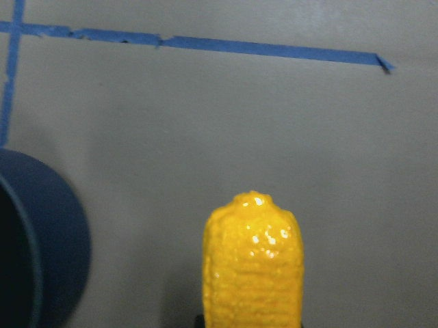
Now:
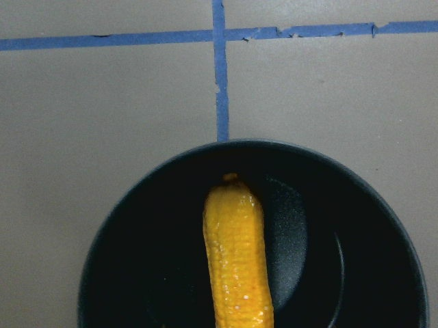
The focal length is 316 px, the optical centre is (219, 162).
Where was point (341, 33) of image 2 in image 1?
[125, 41]
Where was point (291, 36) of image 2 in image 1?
[81, 38]
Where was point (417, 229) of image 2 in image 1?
[164, 235]
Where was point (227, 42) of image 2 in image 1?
[22, 35]
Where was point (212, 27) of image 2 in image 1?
[11, 20]
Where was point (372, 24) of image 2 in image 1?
[157, 36]
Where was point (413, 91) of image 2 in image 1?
[185, 106]
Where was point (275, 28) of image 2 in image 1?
[67, 28]
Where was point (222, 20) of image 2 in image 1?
[21, 14]
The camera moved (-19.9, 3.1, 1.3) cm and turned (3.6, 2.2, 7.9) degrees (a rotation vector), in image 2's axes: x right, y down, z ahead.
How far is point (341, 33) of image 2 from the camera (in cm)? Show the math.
In image 1: (125, 41)
Lens distortion: small
Corrected for the turn = (125, 41) rotated by (-3.6, -2.2, -7.9) degrees = (99, 76)
Parallax in x = 99 - 341 = -242 px
Pixels from centre = 99 - 219 = -120 px
Depth = (focal length * move right - pixels from centre * move ahead) / parallax = (316 * (-19.9) - (-120) * 1.3) / (-242) = (-6288.4 - (-156)) / (-242) = -6132.4 / (-242) = 25.3 cm
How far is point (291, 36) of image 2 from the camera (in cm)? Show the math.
In image 1: (81, 38)
Lens distortion: small
Corrected for the turn = (81, 38) rotated by (-3.6, -2.2, -7.9) degrees = (55, 79)
Parallax in x = 55 - 291 = -236 px
Pixels from centre = 55 - 219 = -164 px
Depth = (focal length * move right - pixels from centre * move ahead) / parallax = (316 * (-19.9) - (-164) * 1.3) / (-236) = (-6288.4 - (-213.2)) / (-236) = -6075.2 / (-236) = 25.7 cm
